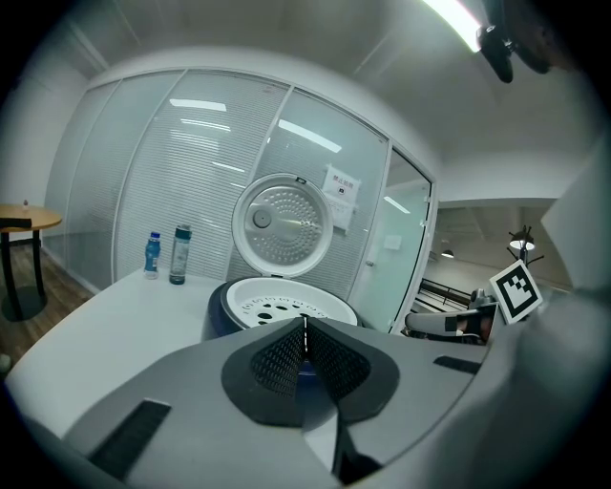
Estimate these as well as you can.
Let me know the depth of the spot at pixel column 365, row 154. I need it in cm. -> About 115.6 centimetres.
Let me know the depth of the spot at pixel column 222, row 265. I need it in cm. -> About 96.8 centimetres.
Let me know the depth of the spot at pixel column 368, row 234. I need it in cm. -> About 126.7 centimetres.
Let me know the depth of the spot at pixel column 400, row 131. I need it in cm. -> About 122.4 centimetres.
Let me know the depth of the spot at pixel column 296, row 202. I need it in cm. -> About 37.5 centimetres.
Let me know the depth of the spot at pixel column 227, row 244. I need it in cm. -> About 96.1 centimetres.
